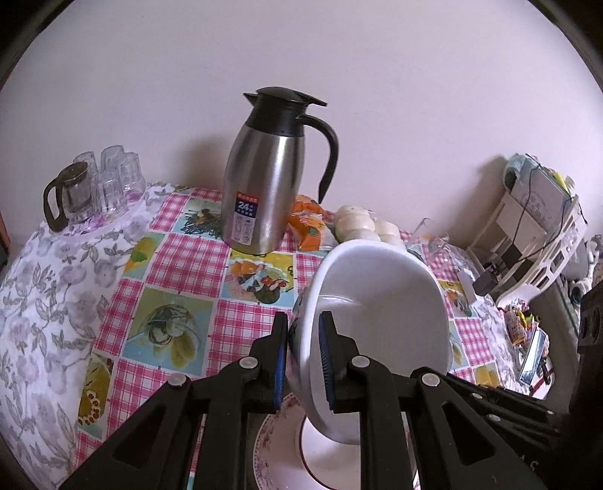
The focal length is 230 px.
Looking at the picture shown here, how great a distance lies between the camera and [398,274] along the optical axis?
0.488 feet

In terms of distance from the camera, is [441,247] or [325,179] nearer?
[325,179]

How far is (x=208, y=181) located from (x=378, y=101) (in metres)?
0.442

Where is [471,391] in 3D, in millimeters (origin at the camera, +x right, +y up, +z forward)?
(96, -75, 87)

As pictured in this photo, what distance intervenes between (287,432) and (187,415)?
188 millimetres

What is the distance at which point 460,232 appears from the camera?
0.689m

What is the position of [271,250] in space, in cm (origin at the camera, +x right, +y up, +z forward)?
(-5.2, 1.6, 42.4)

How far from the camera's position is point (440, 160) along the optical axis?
19.99 inches

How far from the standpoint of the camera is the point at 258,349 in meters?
0.089

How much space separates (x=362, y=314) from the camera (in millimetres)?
171

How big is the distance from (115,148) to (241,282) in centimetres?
46.4

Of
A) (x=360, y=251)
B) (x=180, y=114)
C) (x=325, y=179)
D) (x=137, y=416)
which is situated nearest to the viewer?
(x=137, y=416)

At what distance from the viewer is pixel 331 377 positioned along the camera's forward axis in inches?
2.91

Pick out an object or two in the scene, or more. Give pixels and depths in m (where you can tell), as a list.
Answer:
- large white squarish bowl (381, 301): 0.165 m
- cluttered shelf (539, 222)

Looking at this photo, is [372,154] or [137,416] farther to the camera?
[372,154]

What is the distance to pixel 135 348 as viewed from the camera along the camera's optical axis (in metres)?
0.229

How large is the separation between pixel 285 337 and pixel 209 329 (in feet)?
0.766

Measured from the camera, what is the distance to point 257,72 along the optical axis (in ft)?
1.155
